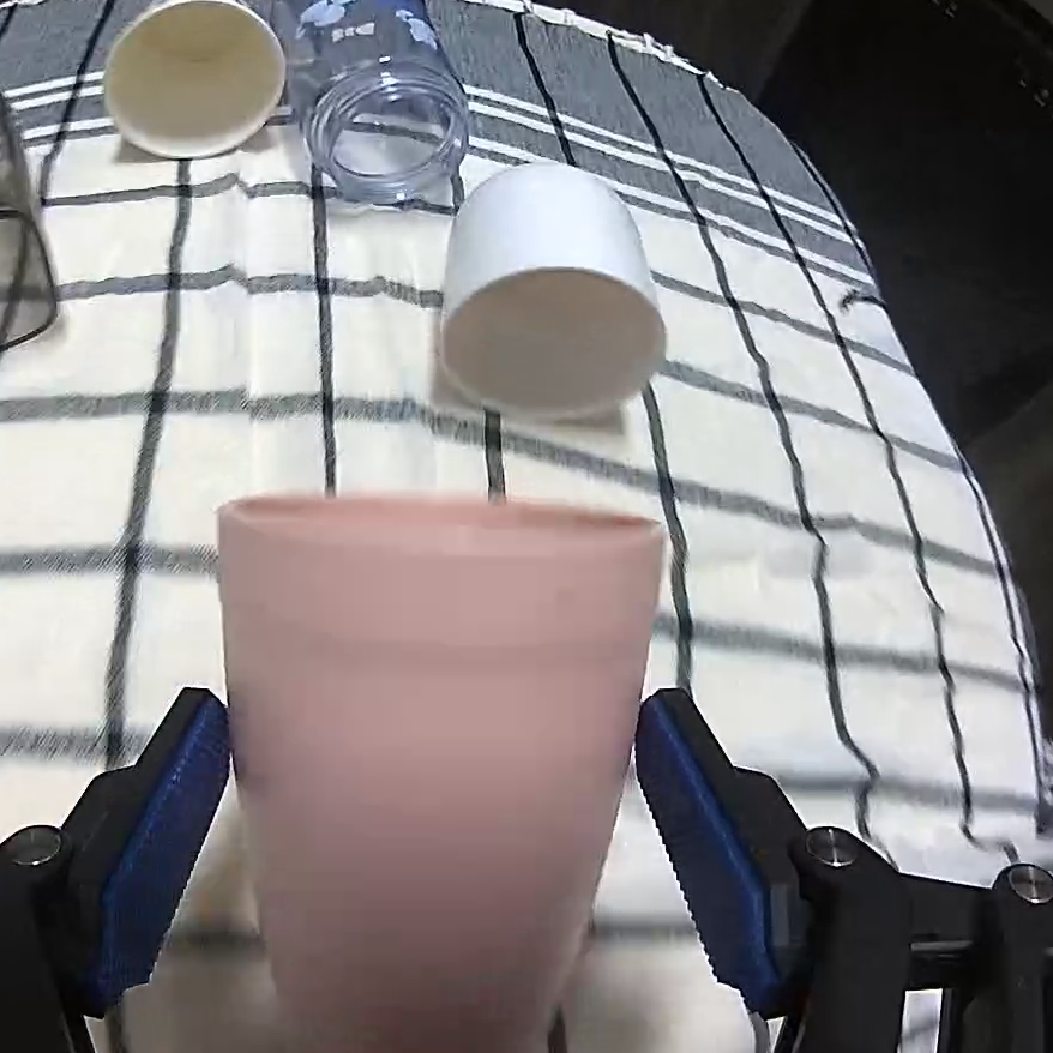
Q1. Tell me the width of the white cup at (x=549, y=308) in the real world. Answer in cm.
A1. approximately 6.0 cm

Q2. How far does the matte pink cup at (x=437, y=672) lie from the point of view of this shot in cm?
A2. approximately 8.8 cm

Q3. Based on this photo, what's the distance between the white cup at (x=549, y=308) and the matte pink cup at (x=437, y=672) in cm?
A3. approximately 13.9 cm

